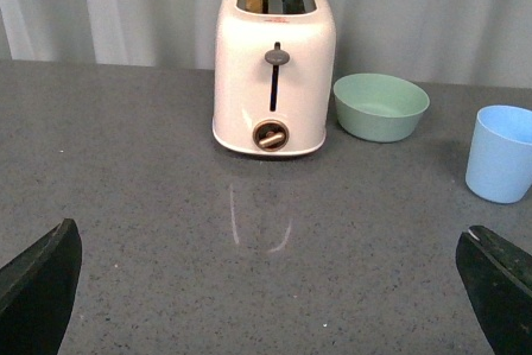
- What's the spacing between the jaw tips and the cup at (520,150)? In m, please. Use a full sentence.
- The cup at (520,150) lies roughly 0.447 m from the fingertips.
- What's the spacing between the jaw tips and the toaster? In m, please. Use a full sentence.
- The toaster lies roughly 0.377 m from the fingertips.
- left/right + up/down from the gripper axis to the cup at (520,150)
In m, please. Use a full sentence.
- To line the gripper up with the cup at (520,150) in its own frame, it should move 0.278 m to the right and 0.166 m down.
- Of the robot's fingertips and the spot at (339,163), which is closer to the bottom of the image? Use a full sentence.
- The robot's fingertips are nearer the bottom of the image than the spot at (339,163).
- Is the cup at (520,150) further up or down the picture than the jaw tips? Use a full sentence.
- In the picture, the cup at (520,150) appears further up.
